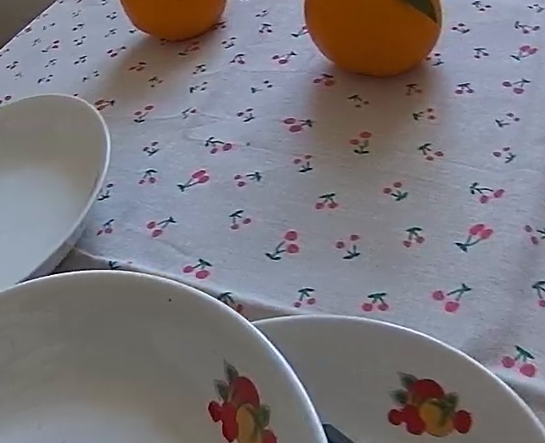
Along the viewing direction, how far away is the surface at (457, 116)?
333 millimeters
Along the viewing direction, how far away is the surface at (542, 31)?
367 millimeters
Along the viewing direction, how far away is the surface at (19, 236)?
347 millimeters
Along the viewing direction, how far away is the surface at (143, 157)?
373 millimeters
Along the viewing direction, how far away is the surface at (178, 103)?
404 millimeters
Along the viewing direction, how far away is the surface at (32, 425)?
168 millimeters
